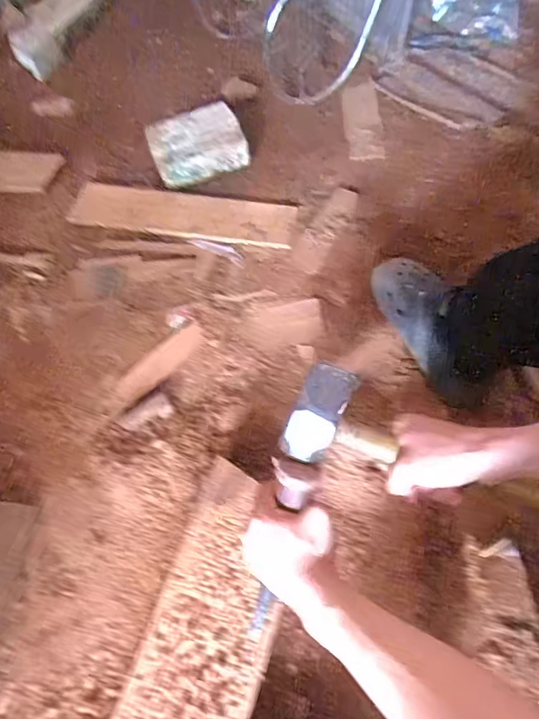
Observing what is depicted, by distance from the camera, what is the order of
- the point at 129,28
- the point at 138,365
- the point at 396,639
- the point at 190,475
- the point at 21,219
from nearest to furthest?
the point at 396,639 → the point at 190,475 → the point at 138,365 → the point at 21,219 → the point at 129,28

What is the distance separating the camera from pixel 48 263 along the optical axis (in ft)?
2.81

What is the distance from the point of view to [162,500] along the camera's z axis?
0.61 meters

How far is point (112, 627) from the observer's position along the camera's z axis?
541mm

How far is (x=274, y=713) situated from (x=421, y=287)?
22.83 inches

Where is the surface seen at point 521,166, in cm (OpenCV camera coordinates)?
(49.2, -37.7, 93.8)

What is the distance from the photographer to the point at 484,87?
3.516ft

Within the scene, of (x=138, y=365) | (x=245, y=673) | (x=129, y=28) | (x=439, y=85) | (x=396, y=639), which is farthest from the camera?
(x=129, y=28)

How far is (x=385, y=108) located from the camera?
3.397ft

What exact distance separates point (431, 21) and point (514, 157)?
49.4 cm

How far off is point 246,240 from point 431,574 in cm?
58.5

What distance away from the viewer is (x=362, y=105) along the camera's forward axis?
3.402 ft

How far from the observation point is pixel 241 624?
500 mm

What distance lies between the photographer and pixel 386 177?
3.048 feet

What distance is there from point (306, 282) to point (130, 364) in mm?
315

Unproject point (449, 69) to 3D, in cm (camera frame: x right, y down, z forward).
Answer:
(41.6, -66.9, 110.9)

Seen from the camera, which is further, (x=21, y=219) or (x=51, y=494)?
(x=21, y=219)

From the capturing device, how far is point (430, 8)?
1.16 metres

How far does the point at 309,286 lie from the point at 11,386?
1.598 feet

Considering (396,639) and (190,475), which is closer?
(396,639)

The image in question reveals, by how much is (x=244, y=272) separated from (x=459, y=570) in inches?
21.22

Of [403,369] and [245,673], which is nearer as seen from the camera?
[245,673]

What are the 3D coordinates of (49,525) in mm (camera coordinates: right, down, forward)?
(-273, 206, 597)
